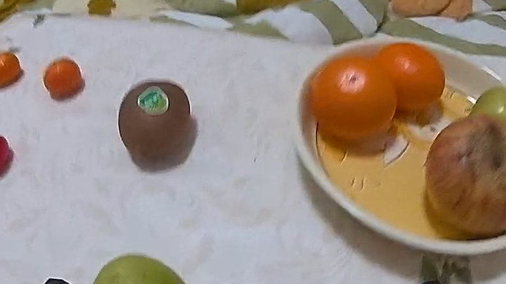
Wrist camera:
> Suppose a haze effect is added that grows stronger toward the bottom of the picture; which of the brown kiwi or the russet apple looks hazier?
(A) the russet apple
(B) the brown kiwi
(A)
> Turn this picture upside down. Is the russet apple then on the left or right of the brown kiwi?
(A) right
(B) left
(B)
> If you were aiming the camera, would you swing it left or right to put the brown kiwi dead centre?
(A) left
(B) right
(A)
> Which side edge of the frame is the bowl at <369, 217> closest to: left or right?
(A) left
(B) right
(B)
